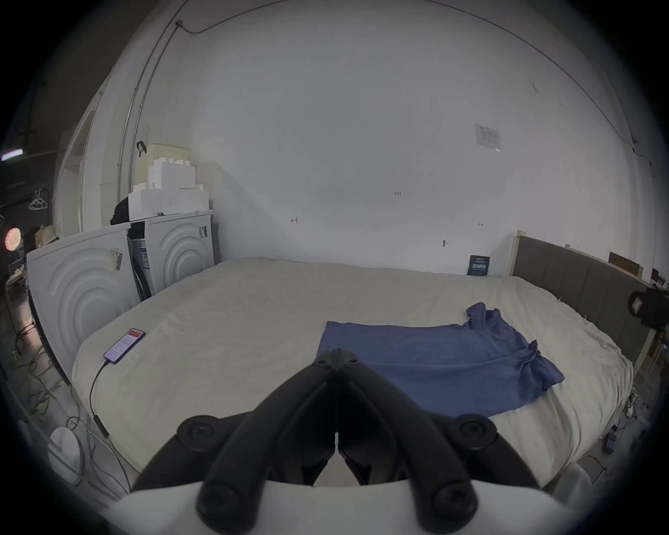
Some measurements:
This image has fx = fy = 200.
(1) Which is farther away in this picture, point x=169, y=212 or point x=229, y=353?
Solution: Point x=169, y=212
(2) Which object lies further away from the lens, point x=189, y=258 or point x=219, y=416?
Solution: Point x=189, y=258
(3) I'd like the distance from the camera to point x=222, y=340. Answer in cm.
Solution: 46.0 centimeters
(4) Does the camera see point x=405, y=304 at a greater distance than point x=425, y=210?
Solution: No
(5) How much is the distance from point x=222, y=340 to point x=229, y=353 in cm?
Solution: 6.2 centimeters
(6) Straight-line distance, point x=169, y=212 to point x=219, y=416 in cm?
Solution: 110.2 centimeters
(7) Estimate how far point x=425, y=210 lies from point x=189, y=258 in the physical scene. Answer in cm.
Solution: 149.3 centimeters
